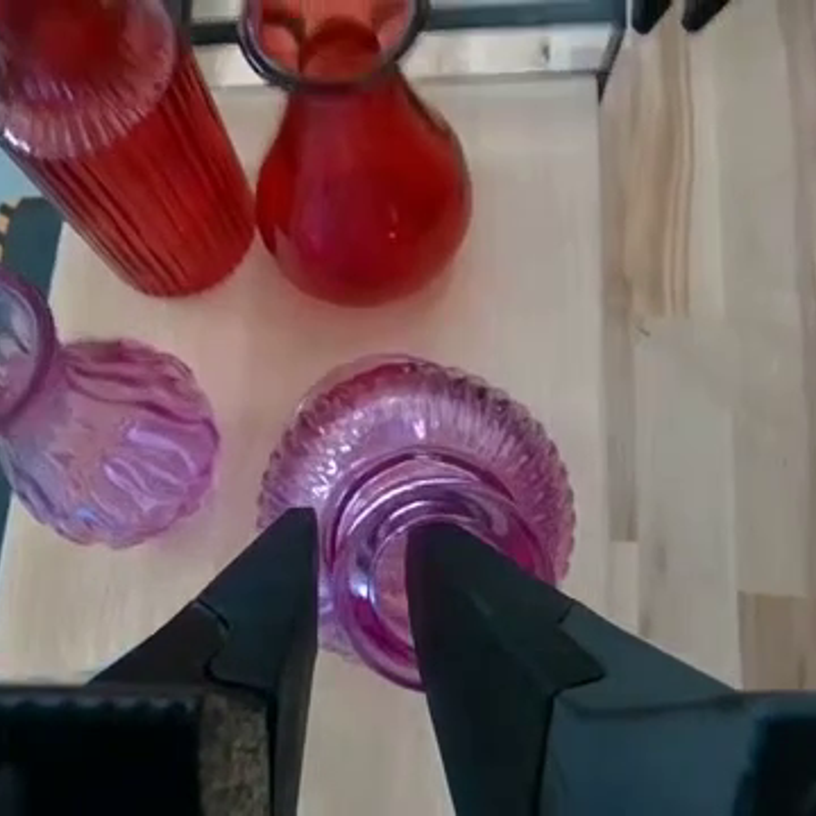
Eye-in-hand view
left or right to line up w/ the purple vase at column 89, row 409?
left
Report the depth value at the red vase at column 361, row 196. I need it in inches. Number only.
7.9
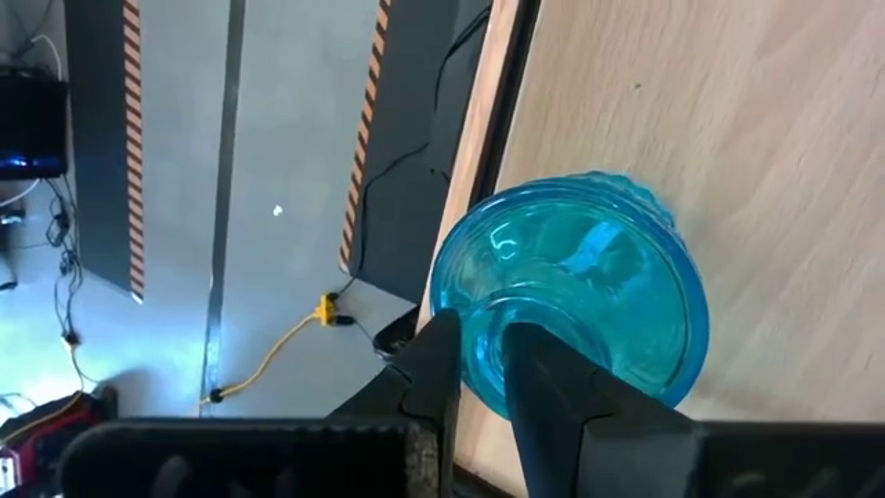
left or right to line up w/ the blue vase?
right
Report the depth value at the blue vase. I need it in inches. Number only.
4.2
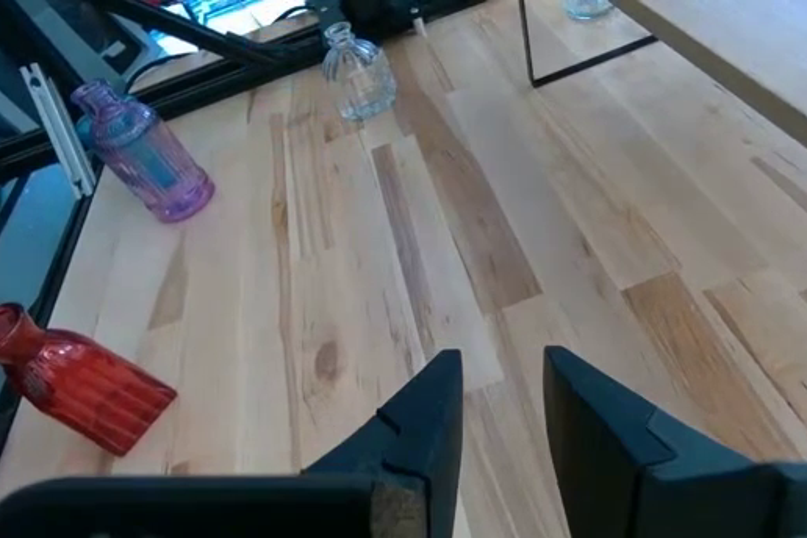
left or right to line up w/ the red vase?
left
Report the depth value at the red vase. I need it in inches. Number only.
12.1
